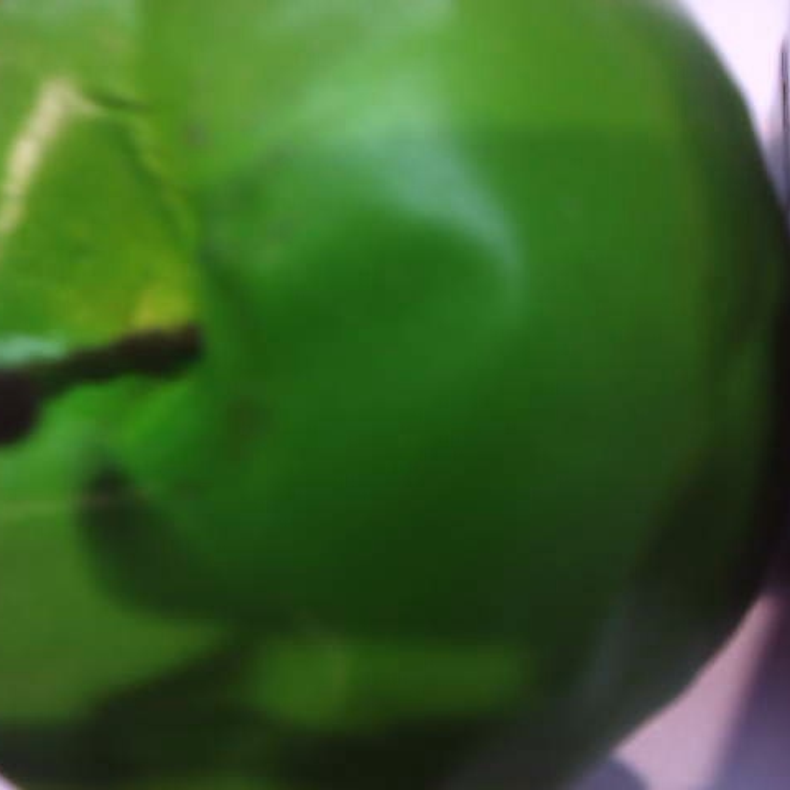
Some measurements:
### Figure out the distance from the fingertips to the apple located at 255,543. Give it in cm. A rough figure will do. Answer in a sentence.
The straight-line distance between the gripper tips and the apple located at 255,543 is 6cm.

